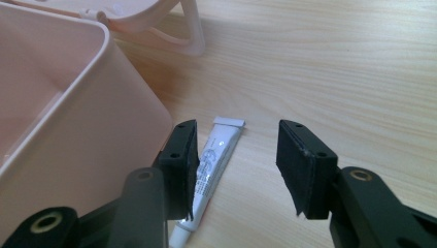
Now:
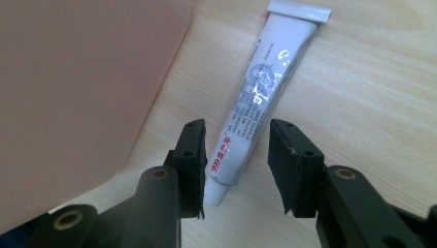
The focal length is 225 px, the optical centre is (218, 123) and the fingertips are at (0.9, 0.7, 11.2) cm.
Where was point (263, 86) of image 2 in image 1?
[209, 161]
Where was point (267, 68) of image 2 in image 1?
[212, 151]
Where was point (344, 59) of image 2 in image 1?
[258, 146]
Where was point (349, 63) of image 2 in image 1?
[261, 148]
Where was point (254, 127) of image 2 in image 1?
[204, 186]
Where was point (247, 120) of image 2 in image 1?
[200, 182]
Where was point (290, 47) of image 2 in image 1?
[224, 139]
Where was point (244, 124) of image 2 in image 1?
[198, 184]
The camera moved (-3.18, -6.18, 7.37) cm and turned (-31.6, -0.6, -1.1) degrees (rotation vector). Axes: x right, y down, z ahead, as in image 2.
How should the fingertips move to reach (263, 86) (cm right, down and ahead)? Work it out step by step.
Match in image 1: (209, 161)
Lens distortion: small
Corrected for the turn = (209, 161) rotated by (31.6, 0.6, 1.1) degrees = (211, 32)
Parallax in y = 32 − 86 = -54 px
Pixels from centre = 32 − 123 = -91 px
Depth = (focal length × move down − pixels from centre × move ahead) / parallax = (225 × (-6.18) − (-91) × 7.37) / (-54) = (-1390.5 − (-670.67)) / (-54) = -719.83 / (-54) = 13.3 cm
Right of the camera = (x − centre x) × depth / focal length = (263 − 218) × 13.3 / 225 = 2.7 cm
Down from the camera = (y − centre y) × depth / focal length = (86 − 123) × 13.3 / 225 = -2.2 cm
From the fingertips = (right, down, depth) − fingertips = (2.7, -2.2, 13.3) − (0.9, 0.7, 11.2) = (1.8, -2.9, 2.1) cm
Is that point where the fingertips would close? no
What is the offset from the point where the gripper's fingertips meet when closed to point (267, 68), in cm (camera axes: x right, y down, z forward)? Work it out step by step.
Match in image 1: (212, 151)
Lens distortion: small
Corrected for the turn = (212, 151) rotated by (31.6, 0.6, 1.1) degrees = (215, 20)
Parallax in x = 215 − 267 = -52 px
Pixels from centre = 215 − 218 = -3 px
Depth = (focal length × move right − pixels from centre × move ahead) / parallax = (225 × (-3.18) − (-3) × 7.37) / (-52) = (-715.5 − (-22.11)) / (-52) = -693.39 / (-52) = 13.3 cm
Right of the camera = (x − centre x) × depth / focal length = (267 − 218) × 13.3 / 225 = 2.9 cm
Down from the camera = (y − centre y) × depth / focal length = (68 − 123) × 13.3 / 225 = -3.3 cm
From the fingertips = (right, down, depth) − fingertips = (2.9, -3.3, 13.3) − (0.9, 0.7, 11.2) = (2.0, -4.0, 2.1) cm
Is that point where the fingertips would close? no
